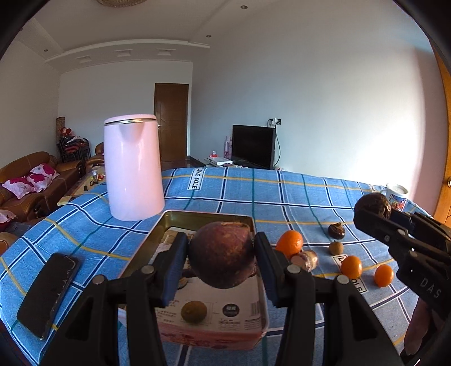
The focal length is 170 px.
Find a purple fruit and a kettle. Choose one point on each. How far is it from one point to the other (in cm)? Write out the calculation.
Purple fruit: pixel (223, 255), depth ~ 9.9 cm
Kettle: pixel (132, 169), depth ~ 30.2 cm
Offset in the image plane ~ 19.1 cm
Depth offset = 30.2 - 9.9 = 20.3 cm
Straight-line distance = sqrt(offset in the image plane**2 + depth offset**2) = sqrt(19.1**2 + 20.3**2) = 27.9 cm
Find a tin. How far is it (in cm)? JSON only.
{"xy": [158, 229], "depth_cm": 25.4}
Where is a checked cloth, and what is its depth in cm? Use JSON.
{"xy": [296, 197], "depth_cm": 43.5}
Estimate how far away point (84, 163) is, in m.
2.65
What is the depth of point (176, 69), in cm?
345.2
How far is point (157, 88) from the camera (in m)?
3.48
